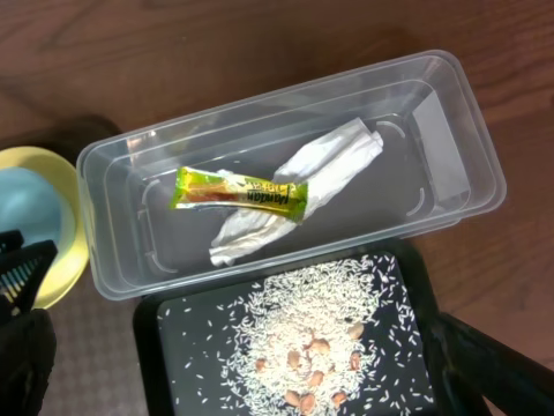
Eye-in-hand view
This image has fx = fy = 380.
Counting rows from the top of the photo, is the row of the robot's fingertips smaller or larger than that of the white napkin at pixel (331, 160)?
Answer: The row number is larger for the robot's fingertips.
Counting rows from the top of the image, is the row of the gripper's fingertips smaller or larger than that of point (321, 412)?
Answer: The row number is smaller for the gripper's fingertips.
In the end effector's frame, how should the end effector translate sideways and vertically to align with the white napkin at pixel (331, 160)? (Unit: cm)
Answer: You'd move 9.3 cm to the right and 3.9 cm down.
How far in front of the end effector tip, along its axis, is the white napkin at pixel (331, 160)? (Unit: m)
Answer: I'd say 0.279 m.
